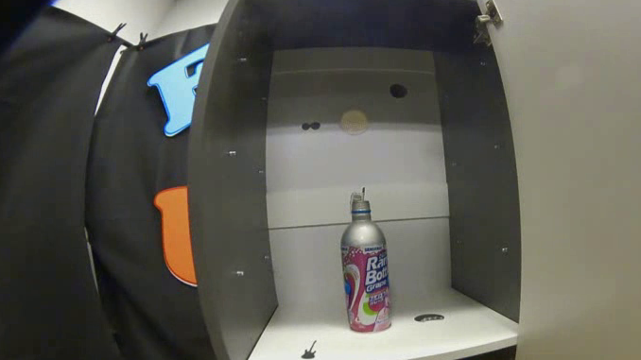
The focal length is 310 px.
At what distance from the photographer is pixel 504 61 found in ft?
1.085

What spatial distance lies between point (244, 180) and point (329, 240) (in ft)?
0.732

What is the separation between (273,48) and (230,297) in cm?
56.8

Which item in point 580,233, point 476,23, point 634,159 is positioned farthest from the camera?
point 476,23

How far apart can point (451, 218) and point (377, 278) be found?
0.266 meters

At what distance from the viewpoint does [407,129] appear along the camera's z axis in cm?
60.1

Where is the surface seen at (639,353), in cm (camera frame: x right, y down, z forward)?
(24.8, 14.4, 9.5)

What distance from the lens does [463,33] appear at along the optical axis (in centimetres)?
45.4

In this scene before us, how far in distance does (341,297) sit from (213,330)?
0.345 meters

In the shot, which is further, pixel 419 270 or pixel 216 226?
pixel 419 270

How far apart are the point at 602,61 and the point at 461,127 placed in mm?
327

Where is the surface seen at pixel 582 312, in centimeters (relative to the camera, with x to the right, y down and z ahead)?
(24.7, 13.3, 18.0)

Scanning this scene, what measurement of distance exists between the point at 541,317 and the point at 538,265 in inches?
2.84

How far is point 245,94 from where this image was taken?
0.436 m

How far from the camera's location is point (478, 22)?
36.6cm

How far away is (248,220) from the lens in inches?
16.98

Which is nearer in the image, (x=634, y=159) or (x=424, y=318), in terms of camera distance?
(x=634, y=159)

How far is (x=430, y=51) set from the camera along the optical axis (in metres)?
0.639

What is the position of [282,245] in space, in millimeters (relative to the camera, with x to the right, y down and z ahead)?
(-75, 136, 561)

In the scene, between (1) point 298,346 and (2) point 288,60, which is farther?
(2) point 288,60

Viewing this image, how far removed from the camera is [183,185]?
79.3 cm

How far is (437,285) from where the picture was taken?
54.3 cm

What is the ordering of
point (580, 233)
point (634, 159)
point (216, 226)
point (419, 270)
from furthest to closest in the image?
1. point (419, 270)
2. point (216, 226)
3. point (580, 233)
4. point (634, 159)
